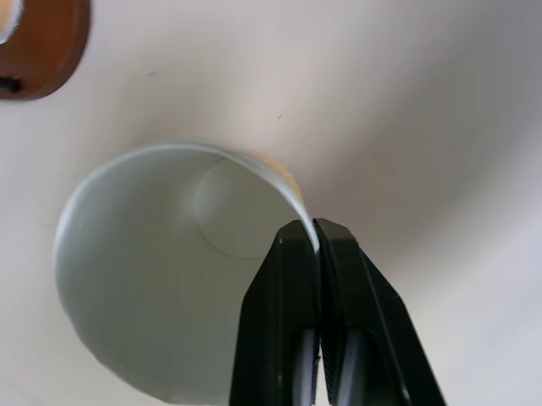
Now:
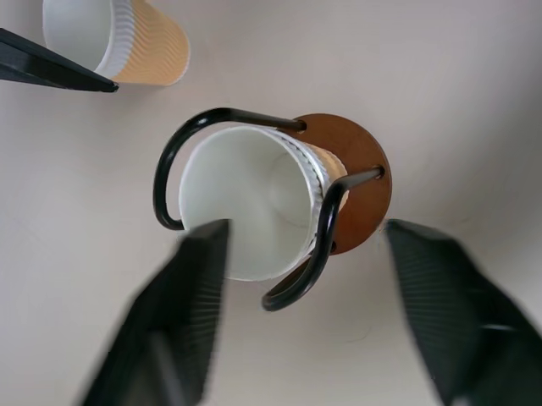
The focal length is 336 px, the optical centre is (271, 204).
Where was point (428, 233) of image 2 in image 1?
on the gripper
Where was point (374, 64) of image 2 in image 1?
out of view
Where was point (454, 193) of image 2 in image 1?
[170, 35]
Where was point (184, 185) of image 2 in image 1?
moved
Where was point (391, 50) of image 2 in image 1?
out of view
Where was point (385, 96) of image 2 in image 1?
out of view
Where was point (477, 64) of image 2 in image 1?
out of view
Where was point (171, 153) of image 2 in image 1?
moved
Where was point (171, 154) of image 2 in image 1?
moved
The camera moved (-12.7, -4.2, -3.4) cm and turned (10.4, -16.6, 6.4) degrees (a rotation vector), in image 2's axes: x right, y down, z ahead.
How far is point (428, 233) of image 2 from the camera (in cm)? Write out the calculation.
Match in image 1: it moves with the camera, so can't triangulate
Estimated depth ≈ 8.7 cm
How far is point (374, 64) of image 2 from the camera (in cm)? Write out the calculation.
Match in image 1: out of view, so can't triangulate
Estimated depth ≈ 22.3 cm
